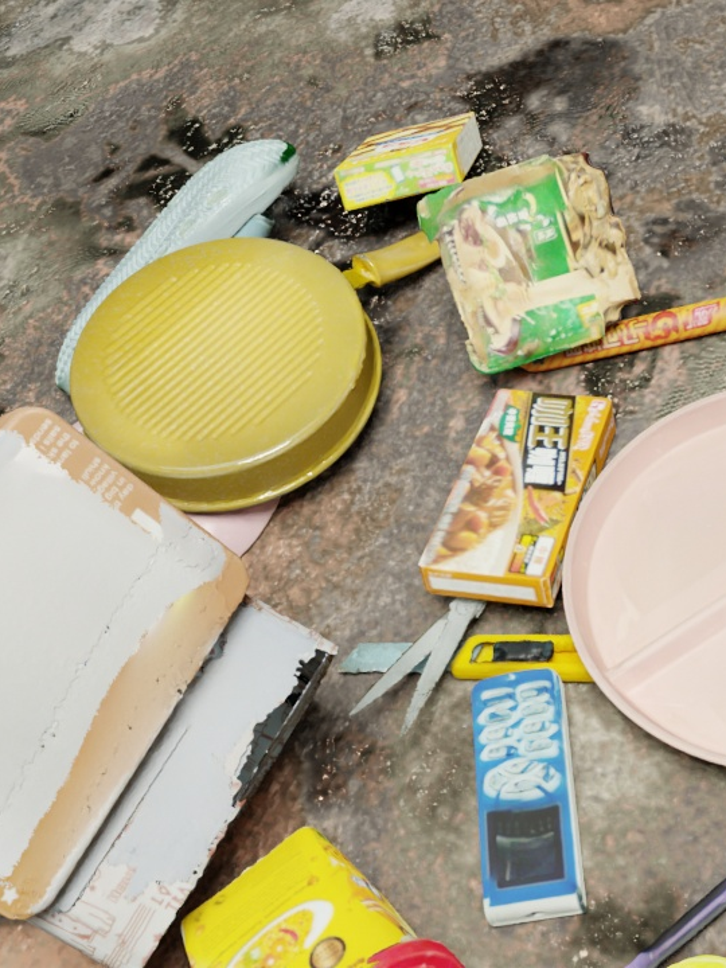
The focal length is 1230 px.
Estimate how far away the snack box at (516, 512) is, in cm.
71.6
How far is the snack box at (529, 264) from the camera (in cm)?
79.6
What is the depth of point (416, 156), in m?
0.895
